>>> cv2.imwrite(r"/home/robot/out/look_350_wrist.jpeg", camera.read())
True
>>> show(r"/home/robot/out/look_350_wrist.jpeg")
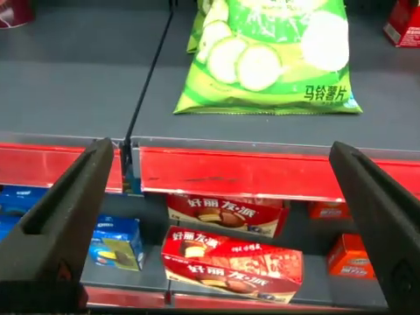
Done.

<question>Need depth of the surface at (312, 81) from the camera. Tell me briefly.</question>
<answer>Its depth is about 24.7 centimetres.</answer>
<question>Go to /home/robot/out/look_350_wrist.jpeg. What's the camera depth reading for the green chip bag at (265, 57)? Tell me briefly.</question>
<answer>24.3 centimetres or so.</answer>
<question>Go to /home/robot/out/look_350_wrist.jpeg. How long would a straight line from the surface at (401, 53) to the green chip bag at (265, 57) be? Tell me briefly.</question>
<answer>The distance is about 22.8 centimetres.</answer>
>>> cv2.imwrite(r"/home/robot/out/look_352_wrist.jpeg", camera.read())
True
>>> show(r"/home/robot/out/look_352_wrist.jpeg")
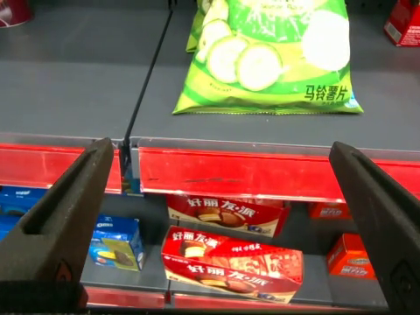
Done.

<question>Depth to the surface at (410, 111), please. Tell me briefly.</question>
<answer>Depth: 28.0 centimetres.</answer>
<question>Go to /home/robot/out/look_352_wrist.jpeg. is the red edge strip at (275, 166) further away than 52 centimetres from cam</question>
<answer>No</answer>
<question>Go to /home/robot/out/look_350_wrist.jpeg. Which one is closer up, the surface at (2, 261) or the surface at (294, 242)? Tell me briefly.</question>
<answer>That would be the surface at (2, 261).</answer>
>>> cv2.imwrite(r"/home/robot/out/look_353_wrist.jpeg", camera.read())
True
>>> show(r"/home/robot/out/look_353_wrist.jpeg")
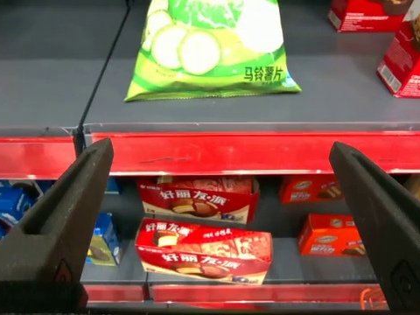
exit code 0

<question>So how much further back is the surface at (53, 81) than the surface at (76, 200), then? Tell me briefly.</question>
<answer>by 23.0 centimetres</answer>
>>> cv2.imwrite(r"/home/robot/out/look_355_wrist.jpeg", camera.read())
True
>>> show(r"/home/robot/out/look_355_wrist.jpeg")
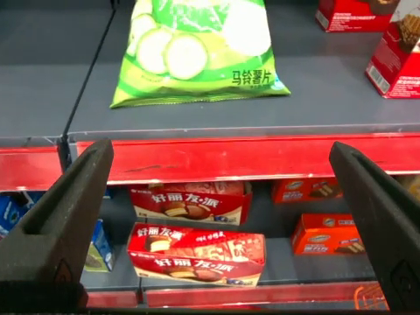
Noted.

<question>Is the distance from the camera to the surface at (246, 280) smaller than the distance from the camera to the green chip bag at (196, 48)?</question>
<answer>No</answer>
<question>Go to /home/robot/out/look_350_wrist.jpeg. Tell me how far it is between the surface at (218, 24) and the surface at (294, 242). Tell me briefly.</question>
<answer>Approximately 52.3 centimetres.</answer>
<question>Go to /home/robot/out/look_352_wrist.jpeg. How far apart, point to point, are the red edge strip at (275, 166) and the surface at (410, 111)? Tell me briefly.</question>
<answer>It comes to 15.1 centimetres.</answer>
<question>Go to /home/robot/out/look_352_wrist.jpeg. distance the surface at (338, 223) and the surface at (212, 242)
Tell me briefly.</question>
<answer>32.9 centimetres</answer>
